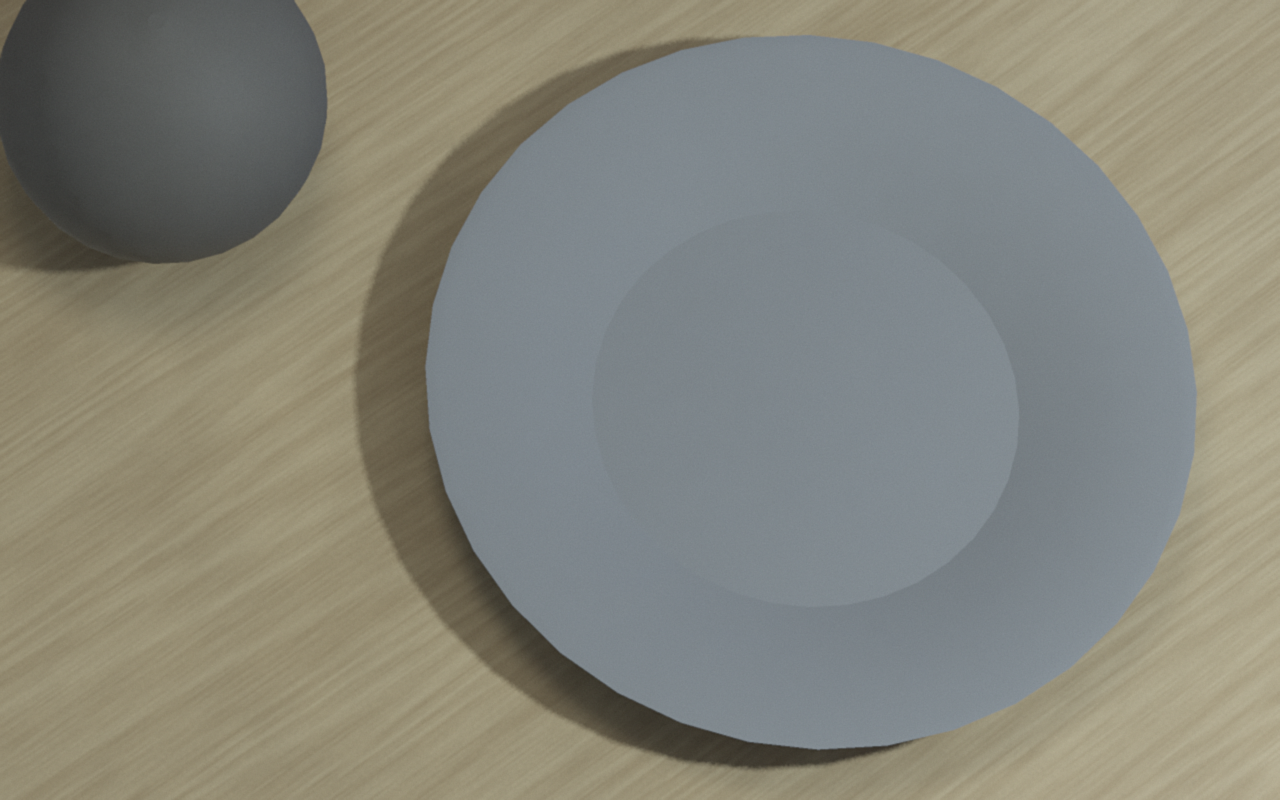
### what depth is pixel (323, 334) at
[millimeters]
871 millimetres.

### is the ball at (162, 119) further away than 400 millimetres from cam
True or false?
True.

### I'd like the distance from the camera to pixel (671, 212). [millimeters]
880 millimetres.

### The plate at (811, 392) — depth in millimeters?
870 millimetres.

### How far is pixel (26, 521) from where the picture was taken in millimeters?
851 millimetres.

